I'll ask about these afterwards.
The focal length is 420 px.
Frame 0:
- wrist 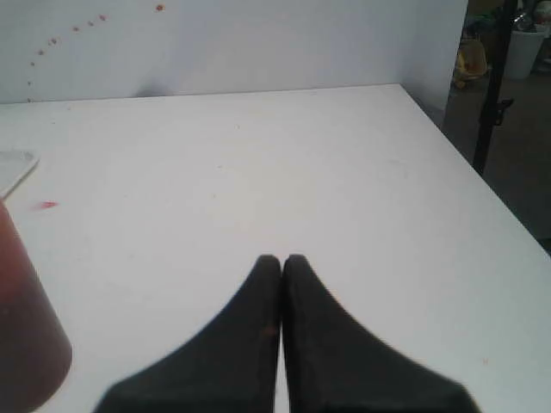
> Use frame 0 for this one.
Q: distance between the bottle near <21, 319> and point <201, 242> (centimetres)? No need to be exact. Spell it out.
eighteen centimetres
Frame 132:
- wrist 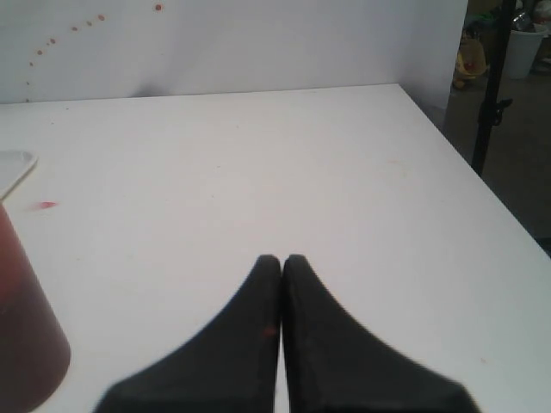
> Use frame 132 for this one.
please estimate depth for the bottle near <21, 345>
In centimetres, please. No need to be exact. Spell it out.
twenty-five centimetres
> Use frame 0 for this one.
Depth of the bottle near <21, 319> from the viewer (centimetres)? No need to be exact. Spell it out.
twenty-five centimetres
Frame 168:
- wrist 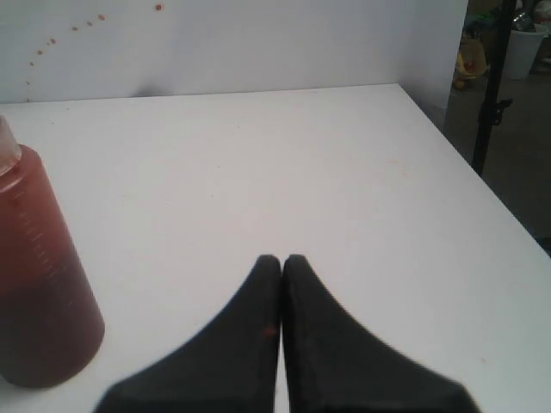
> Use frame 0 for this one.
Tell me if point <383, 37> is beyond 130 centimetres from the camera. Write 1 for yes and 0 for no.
0
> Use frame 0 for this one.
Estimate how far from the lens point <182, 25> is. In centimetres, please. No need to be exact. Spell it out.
sixty-four centimetres
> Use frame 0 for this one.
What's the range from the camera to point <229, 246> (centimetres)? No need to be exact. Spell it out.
forty centimetres
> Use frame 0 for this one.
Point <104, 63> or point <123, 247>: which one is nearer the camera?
point <123, 247>
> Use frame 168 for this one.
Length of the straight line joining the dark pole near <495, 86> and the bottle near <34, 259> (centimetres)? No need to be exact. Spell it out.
seventy-seven centimetres
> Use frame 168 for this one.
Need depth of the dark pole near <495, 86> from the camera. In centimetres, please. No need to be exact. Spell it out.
seventy-six centimetres
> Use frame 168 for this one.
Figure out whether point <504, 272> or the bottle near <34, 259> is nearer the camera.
the bottle near <34, 259>
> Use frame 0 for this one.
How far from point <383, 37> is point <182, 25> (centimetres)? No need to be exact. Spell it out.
thirty-one centimetres
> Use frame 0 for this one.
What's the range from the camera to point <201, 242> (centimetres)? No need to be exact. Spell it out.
forty centimetres
